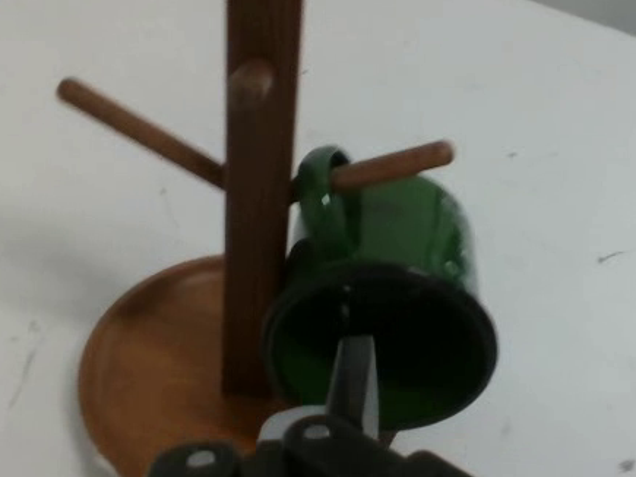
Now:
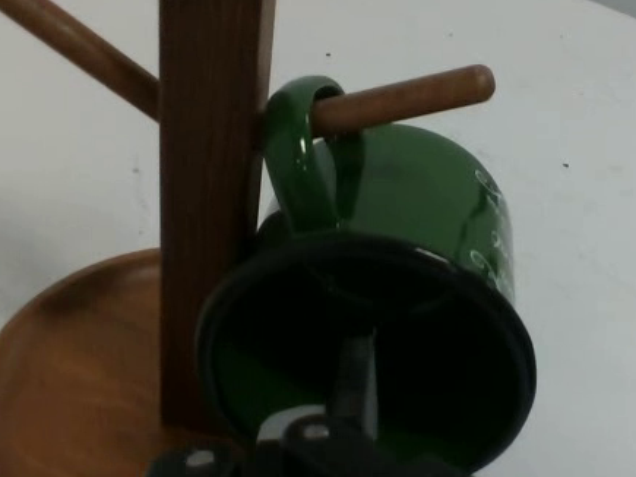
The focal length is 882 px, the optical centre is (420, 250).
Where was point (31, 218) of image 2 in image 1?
[89, 240]
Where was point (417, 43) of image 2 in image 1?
[380, 53]
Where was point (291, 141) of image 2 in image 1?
[315, 198]
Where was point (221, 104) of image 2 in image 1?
[268, 180]
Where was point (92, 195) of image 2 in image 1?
[133, 216]
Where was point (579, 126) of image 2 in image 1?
[522, 118]
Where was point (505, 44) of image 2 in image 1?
[455, 47]
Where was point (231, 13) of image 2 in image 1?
[275, 125]
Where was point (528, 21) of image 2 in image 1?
[473, 23]
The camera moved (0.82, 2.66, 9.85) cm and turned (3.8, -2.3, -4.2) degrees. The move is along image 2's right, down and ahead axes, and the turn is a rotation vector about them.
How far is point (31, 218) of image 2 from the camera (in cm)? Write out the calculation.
In image 1: (89, 240)
Lens distortion: small
Without the rotation = (89, 240) rotated by (-3.8, 2.3, 4.2) degrees = (128, 276)
Shift in x = 128 - 31 = 97 px
Pixels from centre = 128 - 420 = -292 px
Depth = (focal length * move right - pixels from centre * move ahead) / shift = (882 * 0.82 - (-292) * 9.85) / 97 = (723.24 - (-2876.2)) / 97 = 3599.44 / 97 = 37.1 cm
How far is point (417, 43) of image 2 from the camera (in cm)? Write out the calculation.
In image 1: (380, 53)
Lens distortion: small
Without the rotation = (380, 53) rotated by (-3.8, 2.3, 4.2) degrees = (428, 113)
Shift in y = 113 - 43 = 70 px
Pixels from centre = 113 - 250 = -137 px
Depth = (focal length * move down - pixels from centre * move ahead) / shift = (882 * 2.66 - (-137) * 9.85) / 70 = (2346.12 - (-1349.45)) / 70 = 3695.57 / 70 = 52.8 cm
